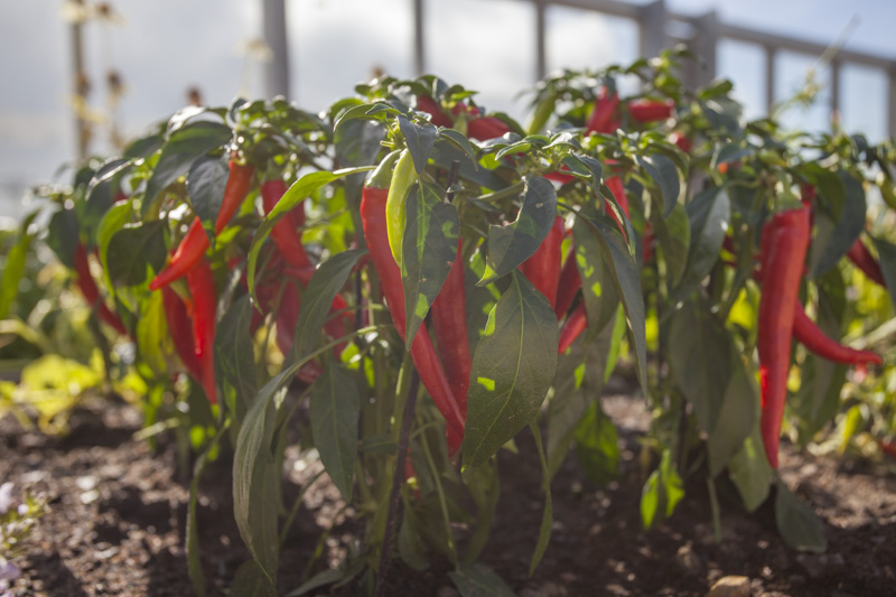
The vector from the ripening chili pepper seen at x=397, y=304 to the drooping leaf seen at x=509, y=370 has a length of 64 mm.
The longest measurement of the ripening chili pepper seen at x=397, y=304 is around 133 mm.
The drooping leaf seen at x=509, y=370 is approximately 37 mm in width.
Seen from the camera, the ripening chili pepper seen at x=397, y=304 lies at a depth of 514 mm.
